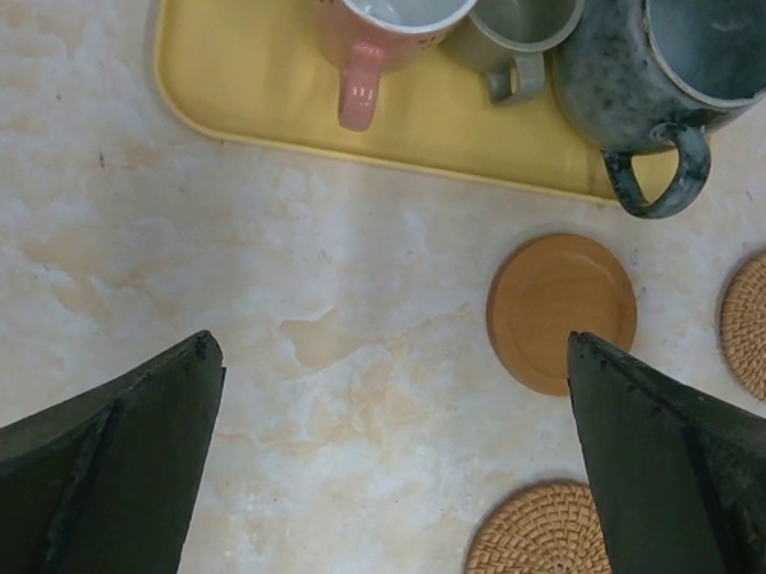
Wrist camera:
Q1. If I widen the canvas only on the side opposite where the dark grey-blue speckled cup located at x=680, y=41 lies relative to the gripper, do I extend the left or right edge?
A1. Left

Q2. Because of the dark grey-blue speckled cup, which side of the frame is the risky lane, left or right?
A2. Right

